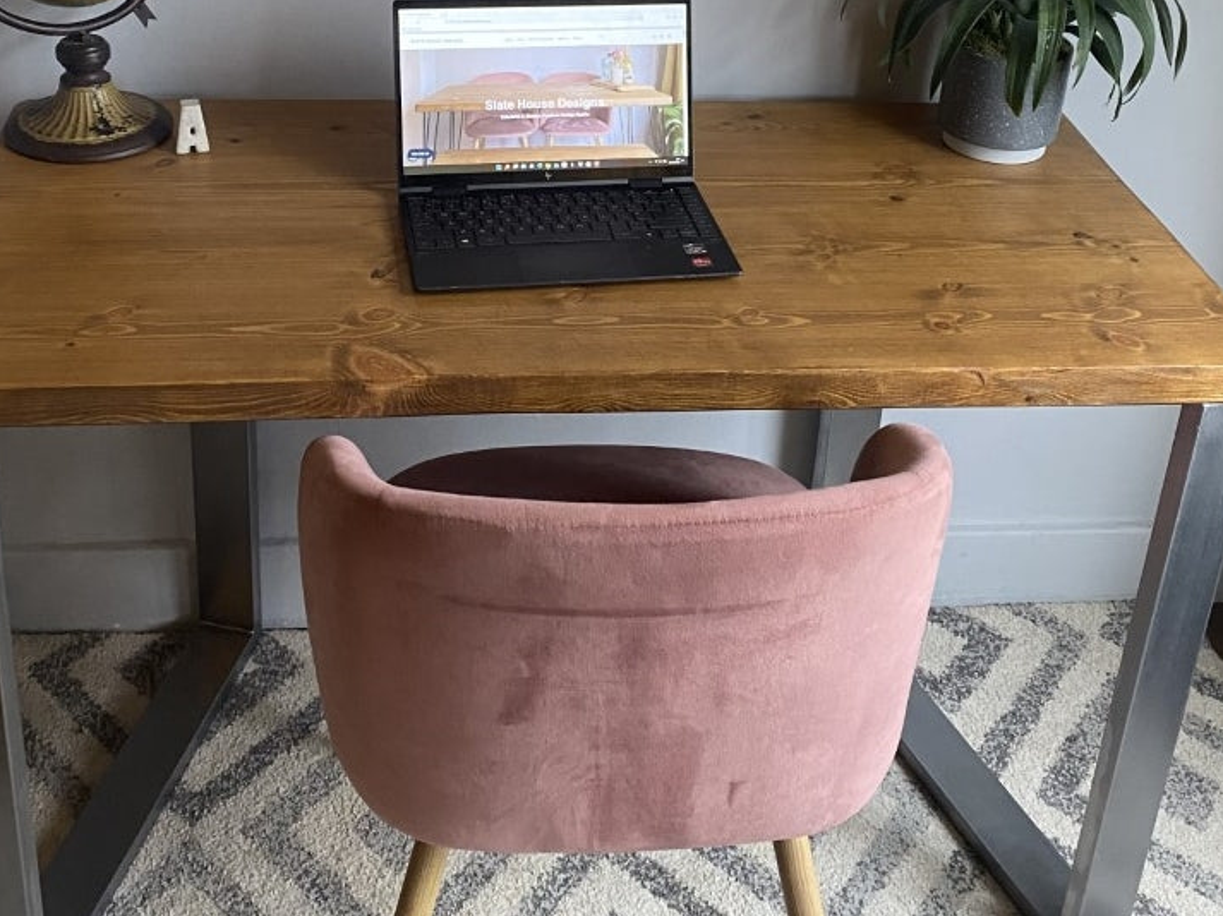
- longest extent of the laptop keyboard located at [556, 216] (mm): 295
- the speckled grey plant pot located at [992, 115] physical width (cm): 13
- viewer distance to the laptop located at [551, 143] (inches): 97
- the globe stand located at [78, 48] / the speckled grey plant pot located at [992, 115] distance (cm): 95
